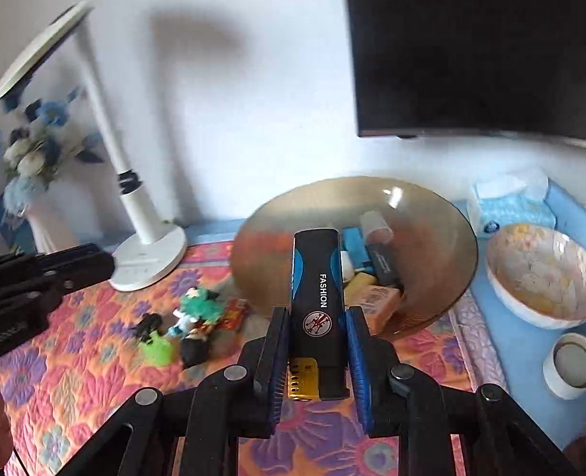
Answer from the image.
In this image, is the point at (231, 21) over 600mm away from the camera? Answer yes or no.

No.

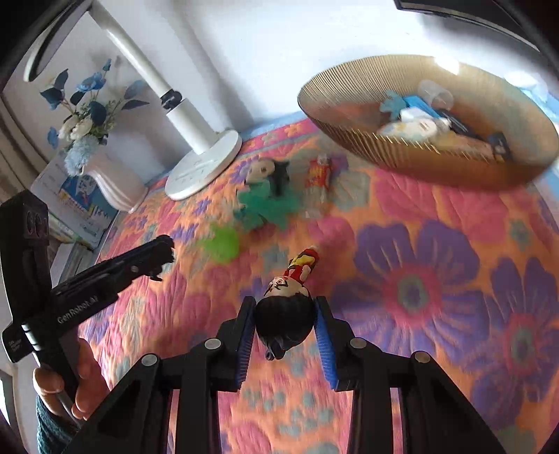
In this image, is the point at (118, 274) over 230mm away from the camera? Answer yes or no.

No.

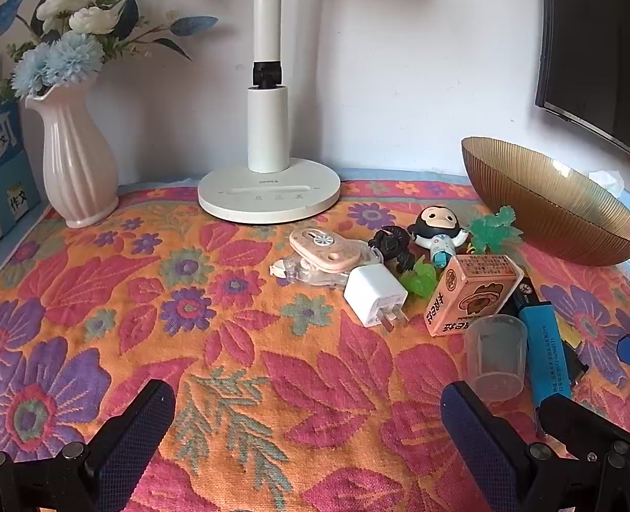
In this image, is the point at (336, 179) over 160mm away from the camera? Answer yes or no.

Yes.

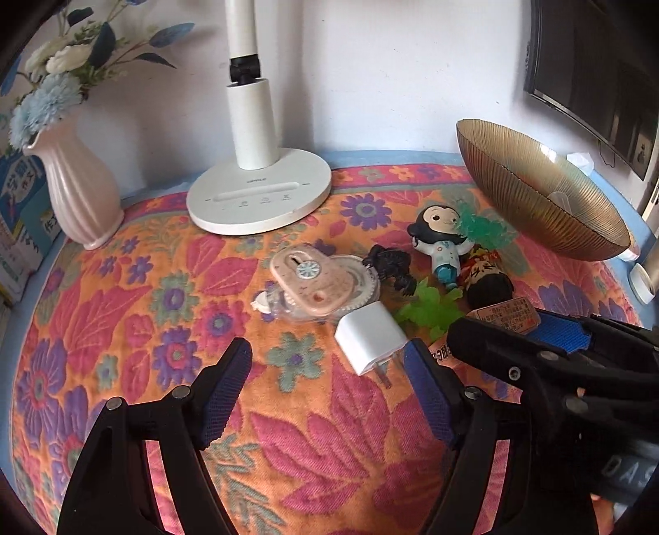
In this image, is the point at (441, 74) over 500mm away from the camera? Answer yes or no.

No.

